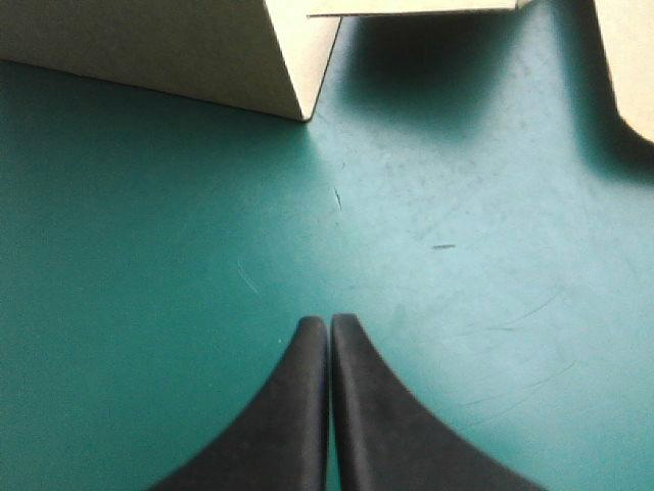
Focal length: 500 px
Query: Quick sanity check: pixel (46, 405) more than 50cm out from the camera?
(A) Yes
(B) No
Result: B
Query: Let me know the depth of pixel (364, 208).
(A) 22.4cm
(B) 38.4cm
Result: A
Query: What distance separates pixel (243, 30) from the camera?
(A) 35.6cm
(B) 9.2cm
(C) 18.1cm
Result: C
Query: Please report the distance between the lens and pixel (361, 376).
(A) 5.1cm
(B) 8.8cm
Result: B
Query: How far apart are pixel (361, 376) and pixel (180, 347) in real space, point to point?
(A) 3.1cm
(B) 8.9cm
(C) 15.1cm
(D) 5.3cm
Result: C
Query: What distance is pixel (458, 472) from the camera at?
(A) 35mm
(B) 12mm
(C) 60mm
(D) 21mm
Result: C
